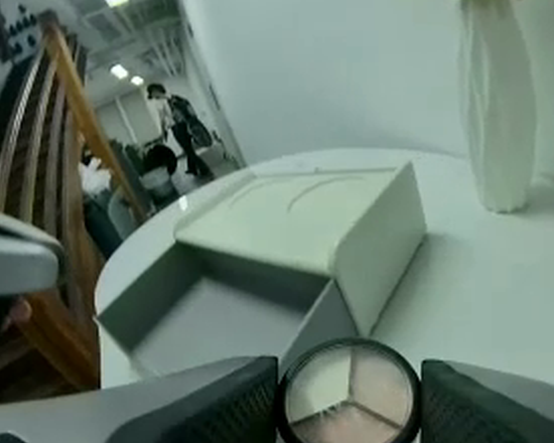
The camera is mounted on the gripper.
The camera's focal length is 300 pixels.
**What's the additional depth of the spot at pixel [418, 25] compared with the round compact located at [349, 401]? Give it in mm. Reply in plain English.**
How much farther the spot at pixel [418, 25] is than the round compact located at [349, 401] from the camera: 271mm.

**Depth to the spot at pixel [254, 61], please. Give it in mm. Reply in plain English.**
The depth of the spot at pixel [254, 61] is 1221mm.

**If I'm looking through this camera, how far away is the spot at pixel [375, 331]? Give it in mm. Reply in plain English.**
The z-distance from the camera to the spot at pixel [375, 331] is 223mm.

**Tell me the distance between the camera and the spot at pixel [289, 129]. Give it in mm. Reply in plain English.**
The picture puts the spot at pixel [289, 129] at a depth of 1192mm.

